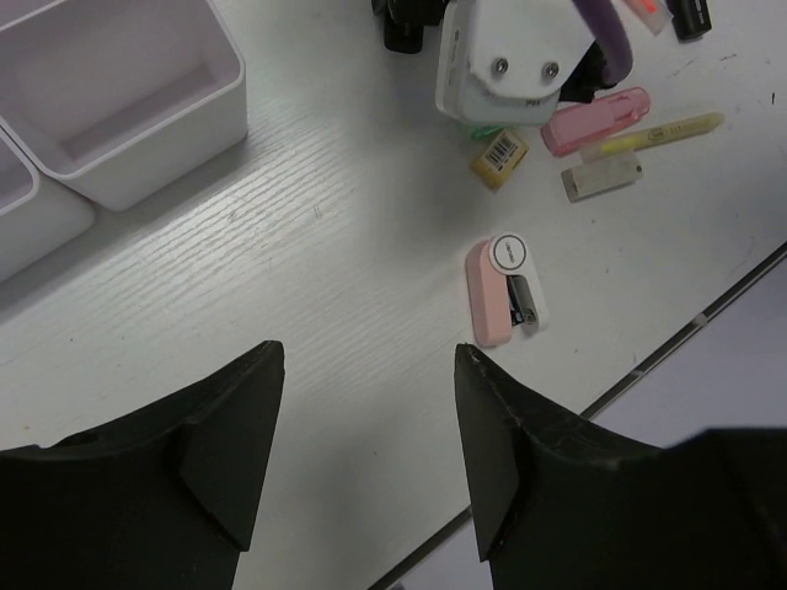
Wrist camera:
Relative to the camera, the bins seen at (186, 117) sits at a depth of 0.208 m.
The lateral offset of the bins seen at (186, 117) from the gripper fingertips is 0.081 m left.
